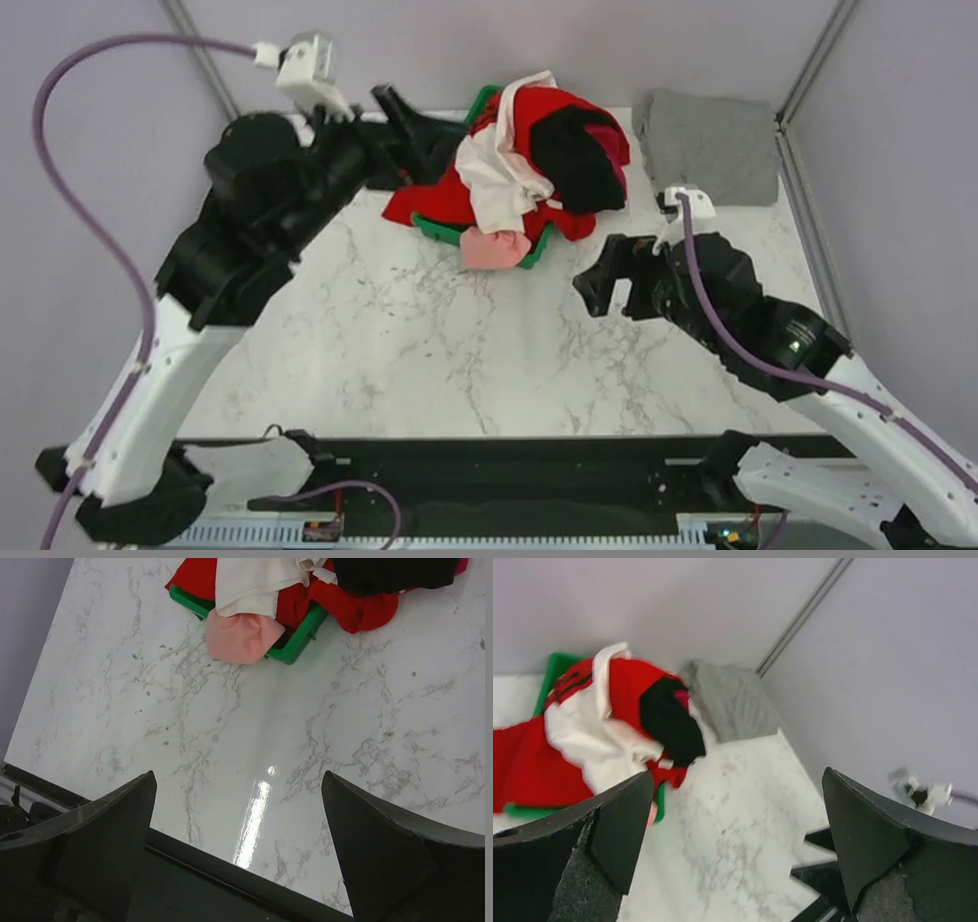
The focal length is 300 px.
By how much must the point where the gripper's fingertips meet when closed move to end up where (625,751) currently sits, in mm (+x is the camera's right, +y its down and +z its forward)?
(-209, 1, 394)

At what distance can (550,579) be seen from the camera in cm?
50.3

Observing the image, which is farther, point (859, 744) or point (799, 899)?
point (859, 744)

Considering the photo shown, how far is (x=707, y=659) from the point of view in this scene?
0.890 metres

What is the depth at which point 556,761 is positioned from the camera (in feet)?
1.622

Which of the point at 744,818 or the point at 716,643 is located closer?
the point at 744,818

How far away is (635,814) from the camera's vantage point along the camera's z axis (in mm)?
123

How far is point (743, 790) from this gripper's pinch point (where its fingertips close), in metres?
0.615

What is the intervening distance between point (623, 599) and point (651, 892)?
22.47 inches

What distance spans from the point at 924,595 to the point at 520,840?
2.755ft

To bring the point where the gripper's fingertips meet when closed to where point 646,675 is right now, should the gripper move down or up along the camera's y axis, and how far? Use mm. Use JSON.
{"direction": "up", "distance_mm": 142}

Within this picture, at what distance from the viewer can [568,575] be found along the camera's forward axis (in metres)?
0.510

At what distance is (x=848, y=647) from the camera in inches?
32.17

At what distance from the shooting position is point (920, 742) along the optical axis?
2.353ft

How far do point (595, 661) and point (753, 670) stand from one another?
2.013ft

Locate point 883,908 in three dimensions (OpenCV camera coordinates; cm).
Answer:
(4.3, 4.9, 8.7)

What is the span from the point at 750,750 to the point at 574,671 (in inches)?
18.66

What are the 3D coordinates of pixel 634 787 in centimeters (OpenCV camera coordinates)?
(-4.4, 1.9, 12.2)

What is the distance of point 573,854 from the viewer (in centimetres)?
7.8

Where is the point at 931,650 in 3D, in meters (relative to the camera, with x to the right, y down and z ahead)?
(0.439, -0.206, 0.671)

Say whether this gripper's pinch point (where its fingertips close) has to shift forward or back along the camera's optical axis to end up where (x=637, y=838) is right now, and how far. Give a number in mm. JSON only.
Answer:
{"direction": "back", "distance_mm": 23}

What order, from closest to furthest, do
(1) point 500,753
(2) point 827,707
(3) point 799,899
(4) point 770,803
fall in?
(1) point 500,753 < (3) point 799,899 < (4) point 770,803 < (2) point 827,707

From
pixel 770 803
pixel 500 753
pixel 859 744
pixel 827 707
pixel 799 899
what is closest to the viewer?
pixel 500 753

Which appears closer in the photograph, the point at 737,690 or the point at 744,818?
the point at 744,818

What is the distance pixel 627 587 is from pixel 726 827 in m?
0.543

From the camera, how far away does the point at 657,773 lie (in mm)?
576

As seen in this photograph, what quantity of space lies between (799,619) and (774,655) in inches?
5.65
